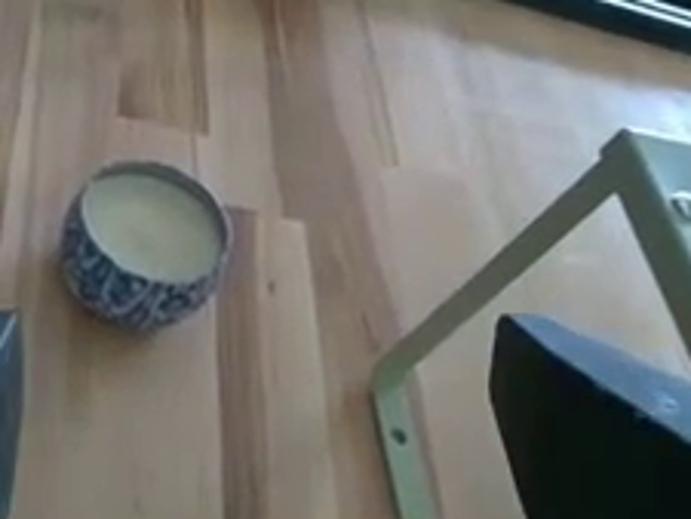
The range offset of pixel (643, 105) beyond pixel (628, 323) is 134 millimeters.
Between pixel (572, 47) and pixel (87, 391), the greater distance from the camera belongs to pixel (572, 47).
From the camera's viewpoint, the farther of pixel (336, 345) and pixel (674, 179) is pixel (336, 345).
